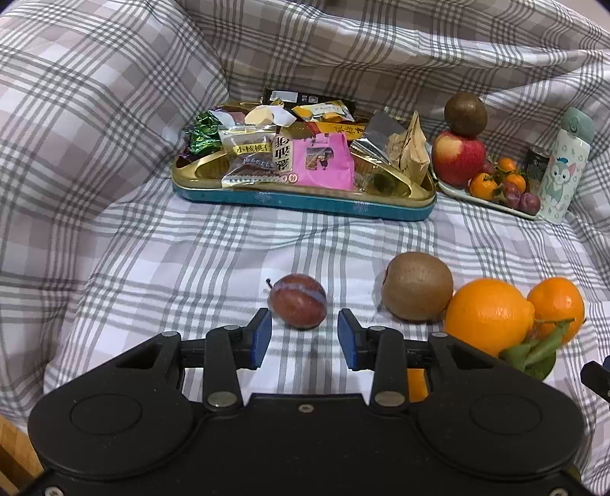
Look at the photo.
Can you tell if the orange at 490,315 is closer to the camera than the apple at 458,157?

yes

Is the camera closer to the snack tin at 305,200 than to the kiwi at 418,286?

no

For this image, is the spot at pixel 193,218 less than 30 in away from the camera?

yes

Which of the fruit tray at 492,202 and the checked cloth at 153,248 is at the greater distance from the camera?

the fruit tray

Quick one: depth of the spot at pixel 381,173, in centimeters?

29.2 cm

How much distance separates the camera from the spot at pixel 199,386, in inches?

6.6 in

